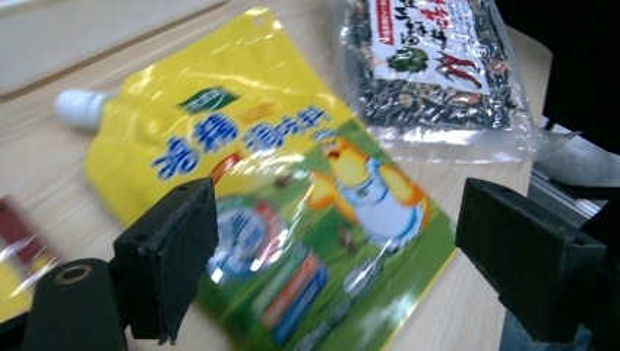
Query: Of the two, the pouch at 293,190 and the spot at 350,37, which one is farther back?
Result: spot at 350,37
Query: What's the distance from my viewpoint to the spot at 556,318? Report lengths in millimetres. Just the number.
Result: 65
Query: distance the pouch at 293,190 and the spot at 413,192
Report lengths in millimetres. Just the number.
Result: 69
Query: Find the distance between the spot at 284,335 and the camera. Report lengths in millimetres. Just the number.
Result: 123
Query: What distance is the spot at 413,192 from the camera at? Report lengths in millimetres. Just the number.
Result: 177
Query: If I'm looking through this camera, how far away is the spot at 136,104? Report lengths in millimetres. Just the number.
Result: 176
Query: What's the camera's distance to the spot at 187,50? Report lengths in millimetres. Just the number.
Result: 203
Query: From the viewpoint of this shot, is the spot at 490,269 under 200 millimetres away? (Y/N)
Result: Y.
